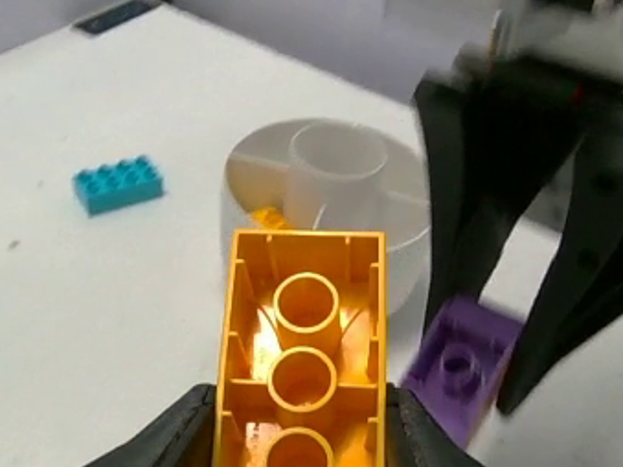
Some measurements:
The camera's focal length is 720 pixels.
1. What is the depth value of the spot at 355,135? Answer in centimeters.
Around 50 centimetres.
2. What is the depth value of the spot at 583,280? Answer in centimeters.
Around 24 centimetres.
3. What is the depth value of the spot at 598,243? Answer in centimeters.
Around 23 centimetres.
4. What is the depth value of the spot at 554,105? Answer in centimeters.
Around 23 centimetres.
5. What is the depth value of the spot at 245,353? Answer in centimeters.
Around 15 centimetres.
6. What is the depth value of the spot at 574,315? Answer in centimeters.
Around 26 centimetres.
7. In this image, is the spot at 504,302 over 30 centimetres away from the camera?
Yes
